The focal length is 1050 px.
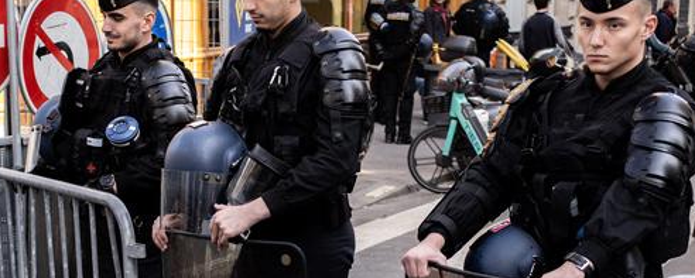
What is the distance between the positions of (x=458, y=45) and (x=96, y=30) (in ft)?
20.9

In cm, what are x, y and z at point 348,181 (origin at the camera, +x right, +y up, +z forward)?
(0, -14, 350)

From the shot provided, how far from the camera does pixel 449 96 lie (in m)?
9.76

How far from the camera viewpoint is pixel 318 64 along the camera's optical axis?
11.4 ft

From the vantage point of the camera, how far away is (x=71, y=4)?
17.3ft

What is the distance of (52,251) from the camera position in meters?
3.64

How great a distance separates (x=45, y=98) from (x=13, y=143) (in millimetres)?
276

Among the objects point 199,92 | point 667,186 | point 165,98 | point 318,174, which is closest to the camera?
point 667,186

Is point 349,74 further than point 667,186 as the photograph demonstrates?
Yes

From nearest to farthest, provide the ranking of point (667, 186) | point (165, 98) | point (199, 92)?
point (667, 186) < point (165, 98) < point (199, 92)

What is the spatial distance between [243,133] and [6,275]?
1.27 meters

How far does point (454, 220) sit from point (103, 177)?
1.67m

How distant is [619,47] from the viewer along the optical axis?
2.99m

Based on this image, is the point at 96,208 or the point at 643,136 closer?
the point at 643,136

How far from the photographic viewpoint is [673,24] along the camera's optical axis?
18.2 meters

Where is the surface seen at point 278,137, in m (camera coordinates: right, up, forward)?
(-0.23, 0.00, 3.53)

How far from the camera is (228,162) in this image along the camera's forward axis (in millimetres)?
3426

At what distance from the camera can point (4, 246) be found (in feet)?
13.5

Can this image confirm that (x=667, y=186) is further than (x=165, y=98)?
No

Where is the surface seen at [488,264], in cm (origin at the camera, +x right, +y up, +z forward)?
(39, -35, 292)

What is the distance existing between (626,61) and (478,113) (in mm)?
6474

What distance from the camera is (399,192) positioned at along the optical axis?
9.74 meters

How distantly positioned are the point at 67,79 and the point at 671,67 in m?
3.80
